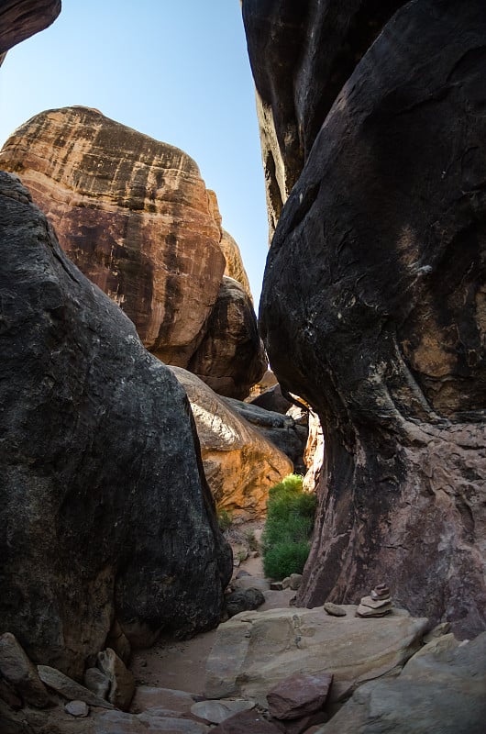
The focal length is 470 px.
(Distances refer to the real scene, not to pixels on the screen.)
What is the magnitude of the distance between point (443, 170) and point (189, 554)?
484 centimetres

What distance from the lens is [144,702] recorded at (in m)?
3.84

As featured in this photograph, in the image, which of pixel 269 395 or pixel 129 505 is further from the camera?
pixel 269 395

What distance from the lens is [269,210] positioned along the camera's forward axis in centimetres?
1239

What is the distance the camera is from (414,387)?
507 cm

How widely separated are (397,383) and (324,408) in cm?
197

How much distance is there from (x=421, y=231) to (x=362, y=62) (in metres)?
2.01

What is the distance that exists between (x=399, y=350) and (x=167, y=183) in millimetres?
16688

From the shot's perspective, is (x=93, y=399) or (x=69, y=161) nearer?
(x=93, y=399)

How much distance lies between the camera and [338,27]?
6.01m

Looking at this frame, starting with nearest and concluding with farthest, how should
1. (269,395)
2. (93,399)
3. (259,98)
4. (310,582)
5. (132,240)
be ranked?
(93,399) < (310,582) < (259,98) < (132,240) < (269,395)

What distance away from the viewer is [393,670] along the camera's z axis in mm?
3279

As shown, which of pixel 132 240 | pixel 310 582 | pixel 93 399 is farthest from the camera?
pixel 132 240

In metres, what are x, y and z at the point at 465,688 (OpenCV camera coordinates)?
(1.13, 1.63, 2.40)

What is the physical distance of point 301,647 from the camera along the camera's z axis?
3992 mm

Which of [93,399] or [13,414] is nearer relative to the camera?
[13,414]

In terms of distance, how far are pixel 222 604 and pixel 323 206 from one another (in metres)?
4.90

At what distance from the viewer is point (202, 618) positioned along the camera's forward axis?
5.28 meters

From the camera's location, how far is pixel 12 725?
2926 millimetres

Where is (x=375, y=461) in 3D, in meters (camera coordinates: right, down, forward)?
(1.53, 1.08, 5.45)

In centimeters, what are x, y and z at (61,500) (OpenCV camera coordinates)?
(-161, 119, 420)

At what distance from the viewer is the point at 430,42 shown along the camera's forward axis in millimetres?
4520

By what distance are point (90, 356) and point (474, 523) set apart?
4.04 meters
